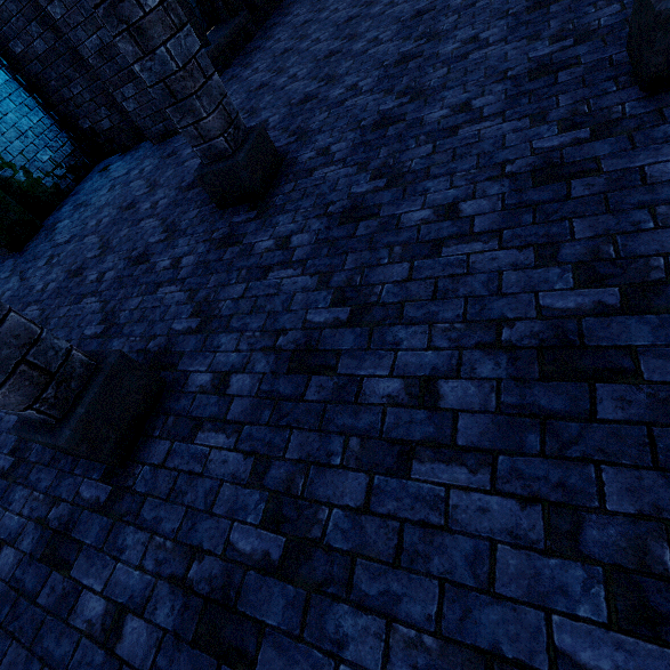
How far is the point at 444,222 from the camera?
2.73 metres

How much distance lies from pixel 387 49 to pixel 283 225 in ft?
11.8

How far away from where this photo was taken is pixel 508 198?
2.62 meters

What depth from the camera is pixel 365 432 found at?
6.56ft

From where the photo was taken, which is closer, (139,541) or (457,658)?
(457,658)

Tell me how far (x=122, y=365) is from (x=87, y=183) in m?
8.34

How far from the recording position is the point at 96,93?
25.3 ft

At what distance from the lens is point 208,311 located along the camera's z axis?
3.31m

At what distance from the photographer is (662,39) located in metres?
2.42

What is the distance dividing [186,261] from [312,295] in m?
1.98

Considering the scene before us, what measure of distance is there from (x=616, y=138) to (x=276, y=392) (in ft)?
9.26

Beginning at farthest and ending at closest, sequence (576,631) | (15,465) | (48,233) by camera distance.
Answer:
(48,233), (15,465), (576,631)

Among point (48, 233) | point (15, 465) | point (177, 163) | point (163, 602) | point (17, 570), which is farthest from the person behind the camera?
point (48, 233)

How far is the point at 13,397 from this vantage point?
211 cm

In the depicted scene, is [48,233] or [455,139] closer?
[455,139]

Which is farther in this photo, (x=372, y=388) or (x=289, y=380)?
(x=289, y=380)

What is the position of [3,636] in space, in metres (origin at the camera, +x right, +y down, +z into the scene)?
(-2.05, 1.87, 2.14)

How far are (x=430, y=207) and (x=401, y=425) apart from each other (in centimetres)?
180

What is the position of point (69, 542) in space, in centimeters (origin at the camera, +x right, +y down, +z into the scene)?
(-180, 141, 237)

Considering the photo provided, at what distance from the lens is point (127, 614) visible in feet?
6.29

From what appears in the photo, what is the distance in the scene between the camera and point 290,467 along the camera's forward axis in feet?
6.73

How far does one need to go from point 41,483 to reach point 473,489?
129 inches

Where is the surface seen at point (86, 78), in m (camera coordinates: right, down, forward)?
(-5.13, -5.28, 7.49)
